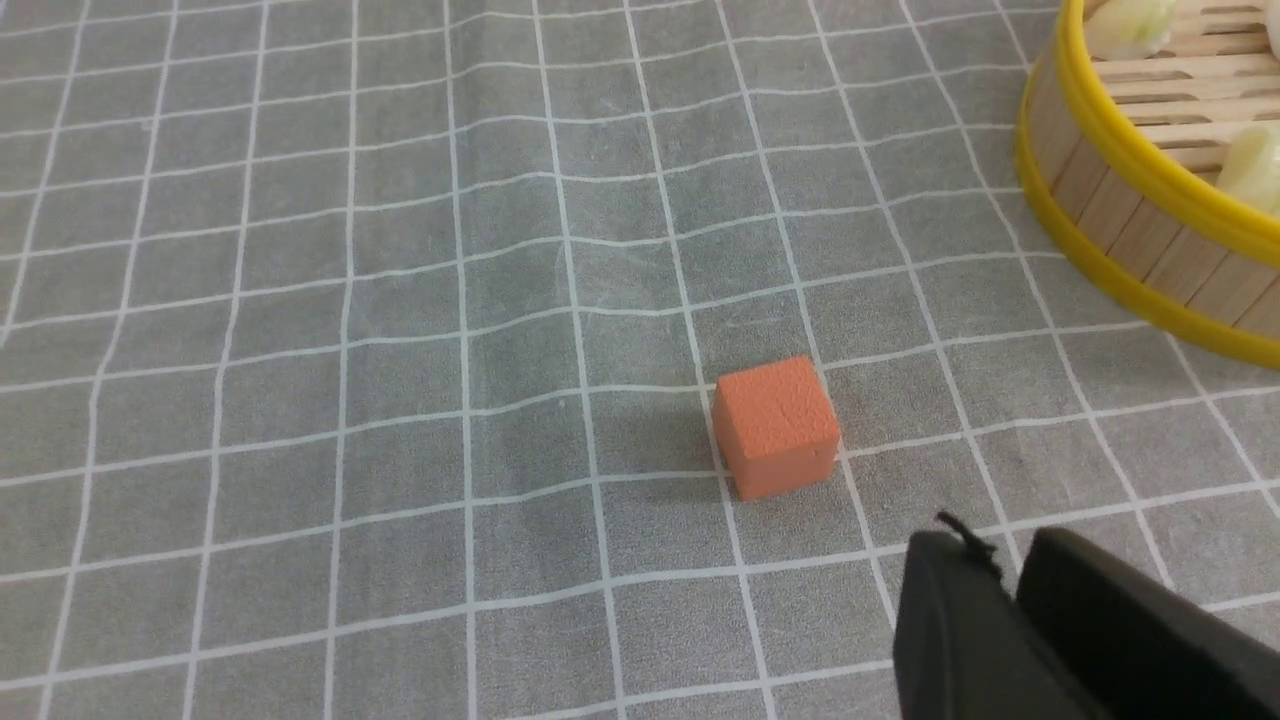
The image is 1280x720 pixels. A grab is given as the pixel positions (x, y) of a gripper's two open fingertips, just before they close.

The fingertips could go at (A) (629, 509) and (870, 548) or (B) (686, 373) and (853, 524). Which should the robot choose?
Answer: B

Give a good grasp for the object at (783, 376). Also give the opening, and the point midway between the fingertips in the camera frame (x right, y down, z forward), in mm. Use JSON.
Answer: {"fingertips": [[695, 459], [844, 417]], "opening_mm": 59, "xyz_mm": [47, 25, 337]}

